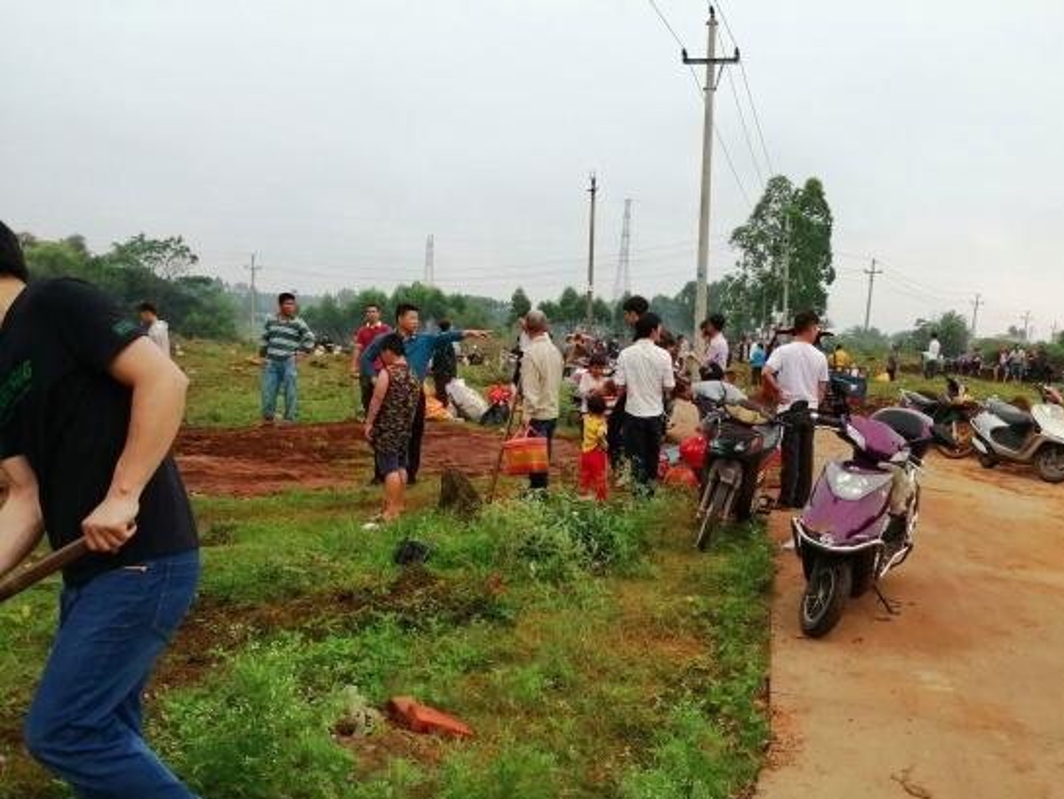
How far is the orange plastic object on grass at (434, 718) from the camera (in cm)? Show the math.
Edge pixels: (388, 701), (470, 737)
Actual size ≈ 36.5 cm
Apparent size = sqrt((470 - 388)^2 + (737 - 701)^2) = 90 px
Focal length ≈ 960 px
Distance = focal length * actual size / apparent size = 960 * 36.5 / 90 = 389.3 cm
